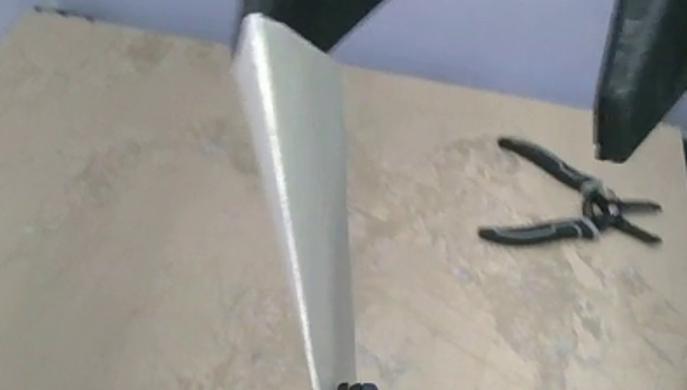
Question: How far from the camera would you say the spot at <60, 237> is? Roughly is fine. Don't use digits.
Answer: Sixty-two centimetres

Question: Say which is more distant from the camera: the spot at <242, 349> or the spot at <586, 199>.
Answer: The spot at <586, 199>

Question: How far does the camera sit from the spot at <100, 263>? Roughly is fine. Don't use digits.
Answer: Sixty centimetres

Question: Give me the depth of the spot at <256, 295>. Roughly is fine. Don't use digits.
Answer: Fifty-nine centimetres

